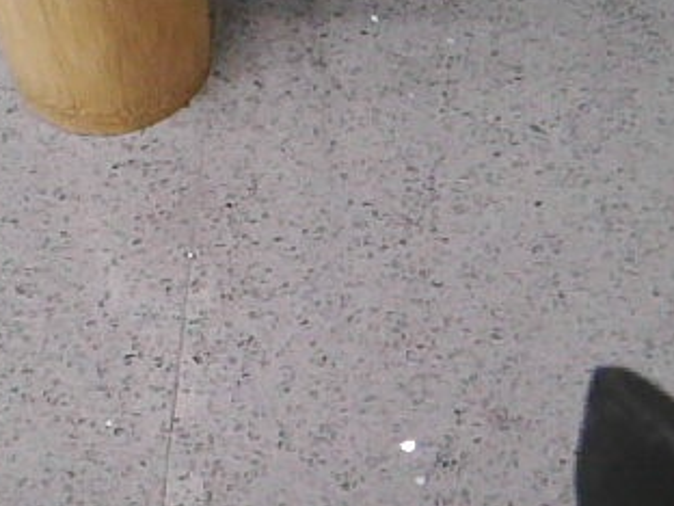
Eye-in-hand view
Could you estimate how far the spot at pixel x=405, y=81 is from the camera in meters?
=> 0.41 meters
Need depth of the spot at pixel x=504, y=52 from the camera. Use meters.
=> 0.42 meters
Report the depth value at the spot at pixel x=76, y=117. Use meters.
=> 0.38 meters
